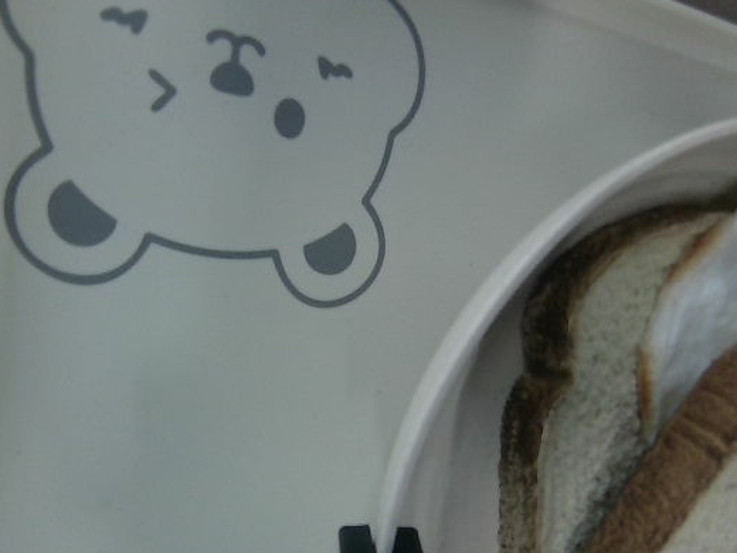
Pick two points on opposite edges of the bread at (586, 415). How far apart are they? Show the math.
Actual size ≈ 3.3 cm
Edge pixels: (514, 392), (639, 433)
Apparent size = sqrt((639 - 514)^2 + (433 - 392)^2) = 132 px
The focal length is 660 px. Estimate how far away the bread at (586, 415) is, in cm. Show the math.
Depth = focal length * actual size / apparent size = 660 * 3.3 / 132 = 16.5 cm
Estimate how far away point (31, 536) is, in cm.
17.9
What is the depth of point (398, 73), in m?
0.199
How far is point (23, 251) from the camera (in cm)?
16.8
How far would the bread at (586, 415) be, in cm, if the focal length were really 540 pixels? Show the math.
Depth = focal length * actual size / apparent size = 540 * 3.3 / 132 = 13.5 cm
